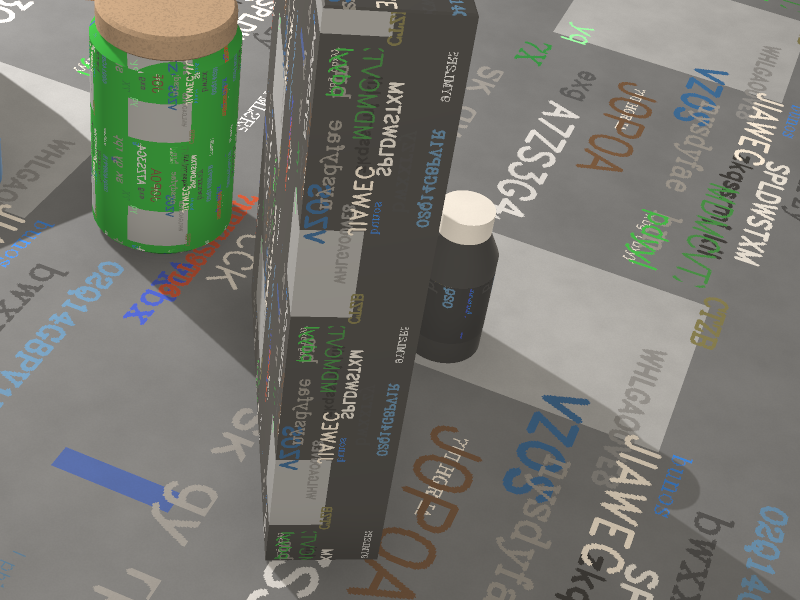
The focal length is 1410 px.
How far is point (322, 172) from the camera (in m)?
0.519
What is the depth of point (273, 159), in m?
0.668
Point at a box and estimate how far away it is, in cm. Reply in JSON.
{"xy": [347, 253], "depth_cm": 54.6}
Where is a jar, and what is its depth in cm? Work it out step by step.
Pixel: (164, 120)
Endpoints: (91, 127), (236, 127)
Size in pixels = 236 - 91 = 145 px
True size ≈ 8.0 cm
Depth = focal length × true size / size in pixels = 1410 × 8.0 / 145 = 77.8 cm
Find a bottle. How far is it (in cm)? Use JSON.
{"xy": [459, 279], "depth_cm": 74.5}
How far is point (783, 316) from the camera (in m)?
0.855
